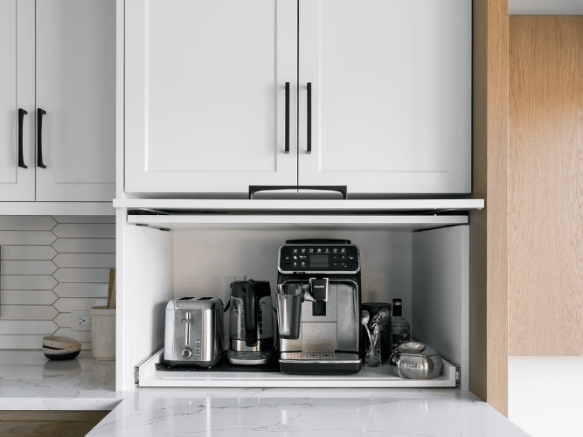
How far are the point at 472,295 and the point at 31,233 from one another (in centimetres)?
166

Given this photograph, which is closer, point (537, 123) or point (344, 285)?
point (344, 285)

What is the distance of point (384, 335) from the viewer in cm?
147

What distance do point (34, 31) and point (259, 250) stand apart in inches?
41.5

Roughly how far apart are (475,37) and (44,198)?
1.40 m

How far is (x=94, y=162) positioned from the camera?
4.69 ft

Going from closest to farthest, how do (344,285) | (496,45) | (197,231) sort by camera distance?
(496,45), (344,285), (197,231)

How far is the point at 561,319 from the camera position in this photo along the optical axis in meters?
1.74

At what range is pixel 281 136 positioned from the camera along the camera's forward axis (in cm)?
124

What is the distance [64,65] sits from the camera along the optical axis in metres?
1.42

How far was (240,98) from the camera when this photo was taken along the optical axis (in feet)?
4.05

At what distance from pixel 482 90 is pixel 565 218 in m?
0.86

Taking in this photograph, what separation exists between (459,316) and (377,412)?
370 mm

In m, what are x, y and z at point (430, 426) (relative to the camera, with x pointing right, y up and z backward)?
(0.32, -0.48, -1.02)

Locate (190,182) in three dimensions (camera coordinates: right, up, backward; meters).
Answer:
(-0.28, 0.10, -1.24)

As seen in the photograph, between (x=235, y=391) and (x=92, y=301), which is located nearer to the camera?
(x=235, y=391)

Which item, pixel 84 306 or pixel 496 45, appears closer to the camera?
pixel 496 45

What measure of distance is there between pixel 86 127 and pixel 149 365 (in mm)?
780

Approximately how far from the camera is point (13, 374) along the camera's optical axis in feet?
4.68

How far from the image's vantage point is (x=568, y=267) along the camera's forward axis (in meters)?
1.74

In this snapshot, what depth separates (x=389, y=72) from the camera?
1.24 metres

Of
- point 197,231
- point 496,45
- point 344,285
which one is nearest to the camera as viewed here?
point 496,45

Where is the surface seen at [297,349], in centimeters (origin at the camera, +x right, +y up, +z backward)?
(2, -41, -137)
